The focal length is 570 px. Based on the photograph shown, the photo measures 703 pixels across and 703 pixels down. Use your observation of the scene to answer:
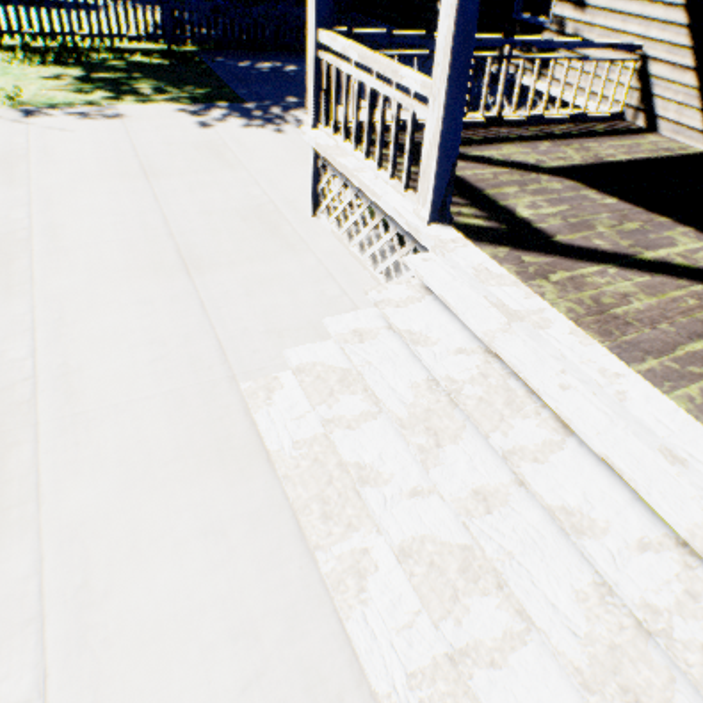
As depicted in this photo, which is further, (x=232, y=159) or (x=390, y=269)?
(x=232, y=159)

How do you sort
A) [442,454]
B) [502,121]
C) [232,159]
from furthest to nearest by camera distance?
[232,159], [502,121], [442,454]

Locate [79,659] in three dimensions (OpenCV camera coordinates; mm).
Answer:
(-1199, 1368, 2954)

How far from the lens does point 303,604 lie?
10.3 ft

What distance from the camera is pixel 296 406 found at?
4008 millimetres

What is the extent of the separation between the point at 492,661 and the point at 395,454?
1.19 meters

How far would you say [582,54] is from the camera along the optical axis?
8.26 meters

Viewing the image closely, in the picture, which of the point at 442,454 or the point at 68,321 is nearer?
the point at 442,454

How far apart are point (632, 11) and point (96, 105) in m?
8.63

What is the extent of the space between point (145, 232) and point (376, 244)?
2.54 metres

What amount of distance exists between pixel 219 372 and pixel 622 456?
297cm

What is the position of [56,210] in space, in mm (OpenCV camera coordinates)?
(-3162, -1569, 6549)

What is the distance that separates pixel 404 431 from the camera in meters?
3.29

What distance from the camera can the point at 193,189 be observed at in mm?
7228

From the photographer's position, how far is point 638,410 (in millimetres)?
2749

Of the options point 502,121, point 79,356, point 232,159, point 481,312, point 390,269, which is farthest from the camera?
point 232,159

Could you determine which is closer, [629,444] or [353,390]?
[629,444]

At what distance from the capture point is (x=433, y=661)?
8.99 feet

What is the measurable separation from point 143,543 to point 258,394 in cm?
112

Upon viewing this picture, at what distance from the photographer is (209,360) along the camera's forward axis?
4639mm

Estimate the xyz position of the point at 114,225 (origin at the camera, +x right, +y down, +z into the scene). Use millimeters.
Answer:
(-2480, -1383, 6358)

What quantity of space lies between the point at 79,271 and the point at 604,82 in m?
7.04

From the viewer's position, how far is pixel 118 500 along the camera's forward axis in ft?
11.9
